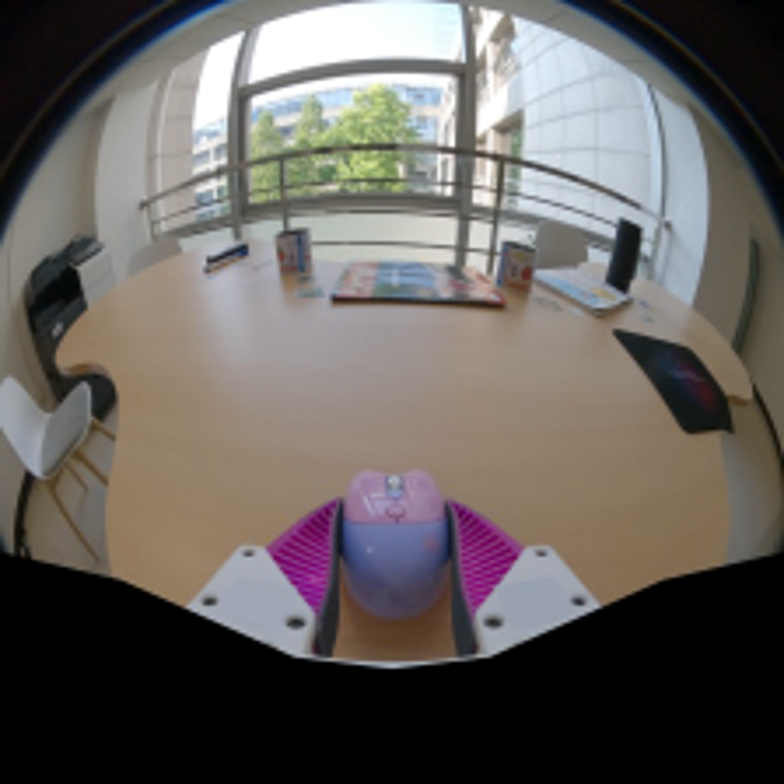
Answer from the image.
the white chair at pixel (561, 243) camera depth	118.4 cm
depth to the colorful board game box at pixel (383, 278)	51.8 cm
